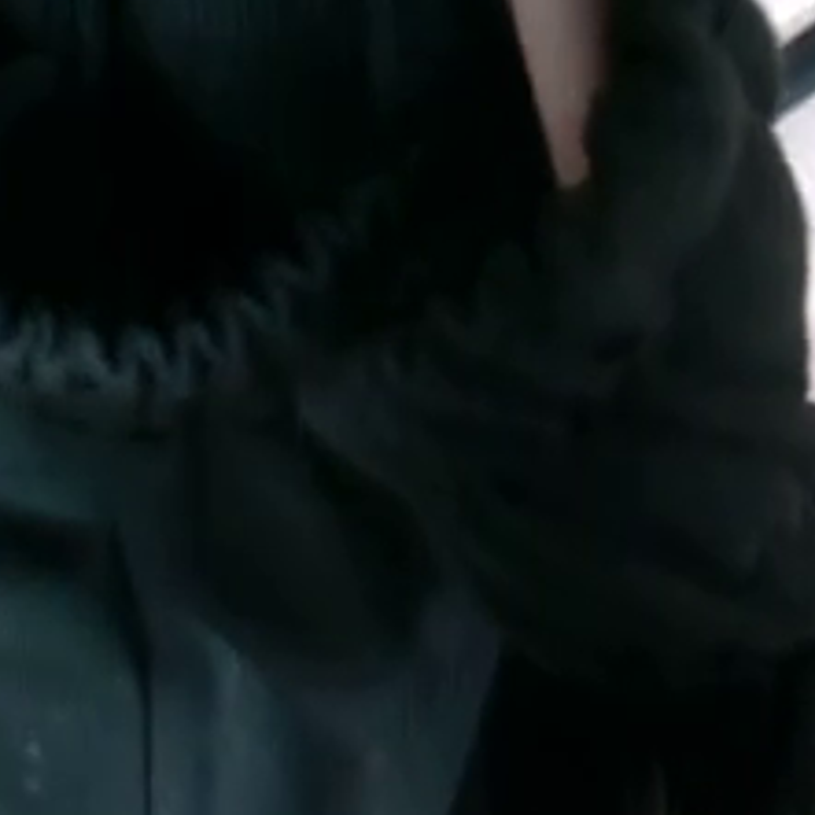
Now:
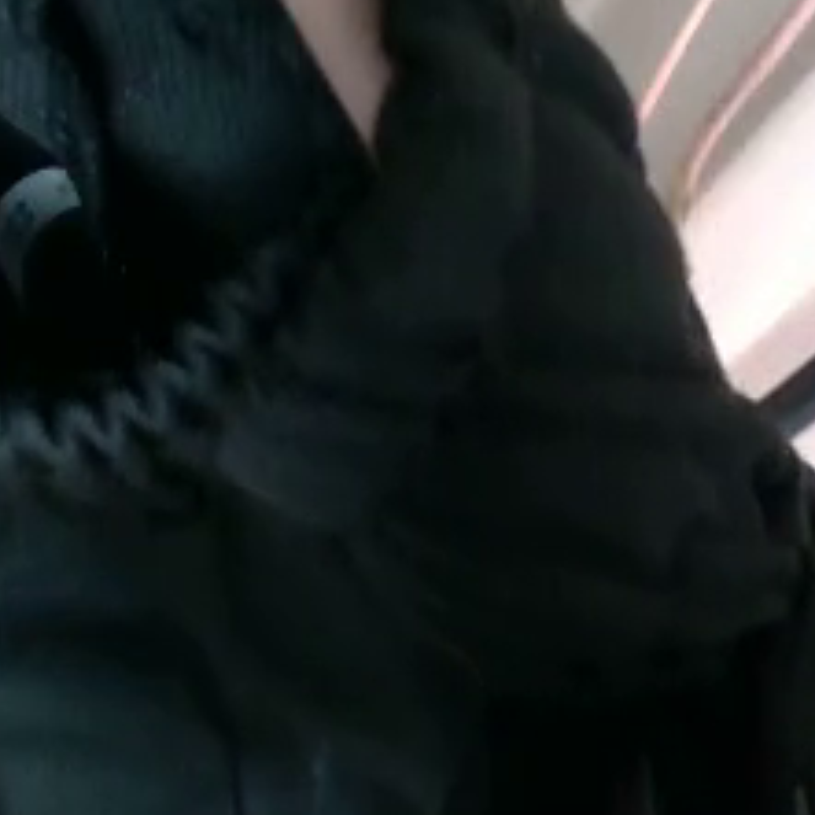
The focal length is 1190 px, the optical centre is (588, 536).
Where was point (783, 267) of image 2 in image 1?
out of view
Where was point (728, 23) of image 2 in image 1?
out of view
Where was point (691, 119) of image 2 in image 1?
out of view
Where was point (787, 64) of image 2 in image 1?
out of view
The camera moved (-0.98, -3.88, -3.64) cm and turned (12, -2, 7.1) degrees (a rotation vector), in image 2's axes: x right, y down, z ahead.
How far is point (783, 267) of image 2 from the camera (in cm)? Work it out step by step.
Same point in image 1: out of view, so can't triangulate
Estimated depth ≈ 74.7 cm
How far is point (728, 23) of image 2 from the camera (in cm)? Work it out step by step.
Same point in image 1: out of view, so can't triangulate
Estimated depth ≈ 62.4 cm
